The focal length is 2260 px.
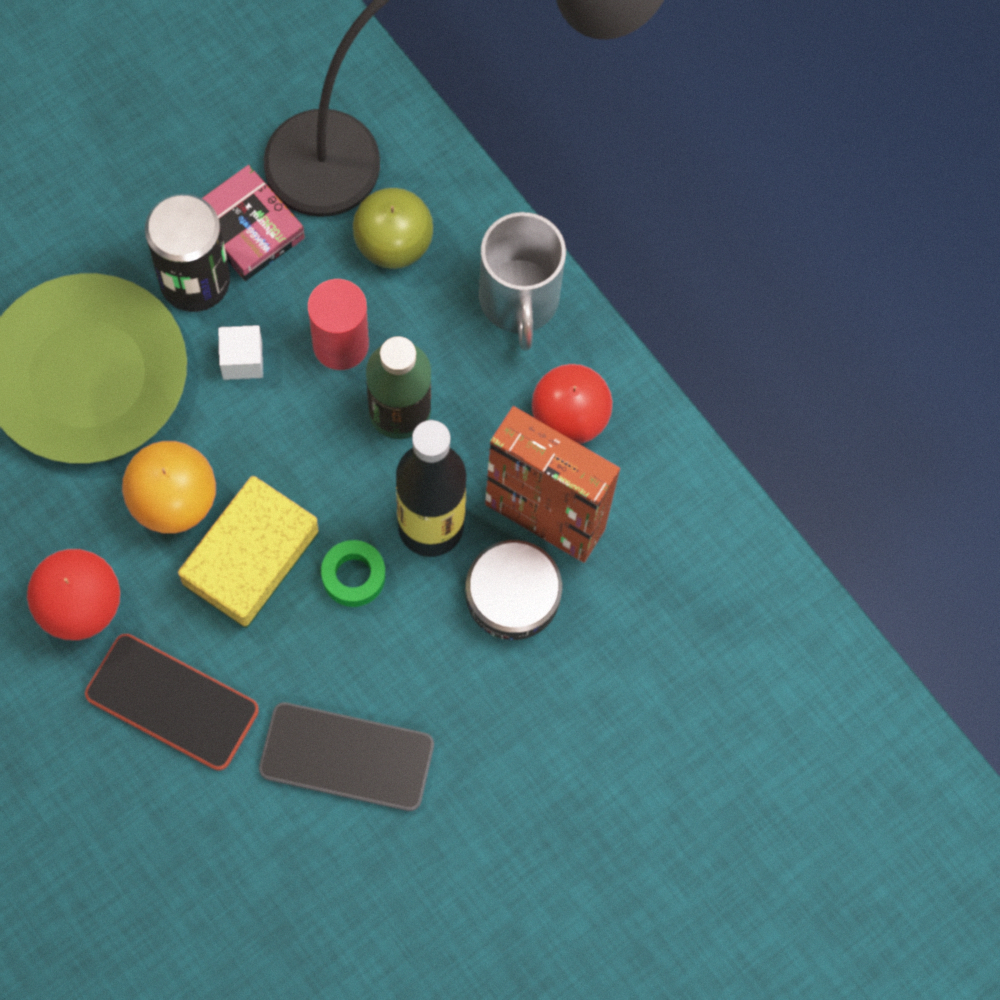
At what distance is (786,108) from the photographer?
9.415 ft

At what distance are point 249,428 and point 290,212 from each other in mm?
210

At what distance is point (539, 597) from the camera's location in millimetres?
1989

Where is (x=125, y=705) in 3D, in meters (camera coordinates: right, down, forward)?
(-0.328, 0.180, 1.974)

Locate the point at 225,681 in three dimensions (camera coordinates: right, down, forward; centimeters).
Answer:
(-24.2, 16.0, 199.2)

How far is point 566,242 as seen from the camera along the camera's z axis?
2.801 metres

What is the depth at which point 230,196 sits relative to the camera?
211.1 cm

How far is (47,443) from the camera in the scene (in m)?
2.041

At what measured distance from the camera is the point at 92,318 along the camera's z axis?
2092 millimetres

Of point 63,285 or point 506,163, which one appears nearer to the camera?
point 63,285

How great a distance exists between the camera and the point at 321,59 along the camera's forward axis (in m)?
2.190

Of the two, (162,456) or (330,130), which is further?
(330,130)

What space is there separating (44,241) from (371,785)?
1.989 feet

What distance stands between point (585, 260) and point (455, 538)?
86.0 cm

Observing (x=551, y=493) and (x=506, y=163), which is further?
(x=506, y=163)

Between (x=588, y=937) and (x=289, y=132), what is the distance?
0.804 meters

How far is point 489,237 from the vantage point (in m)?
2.036
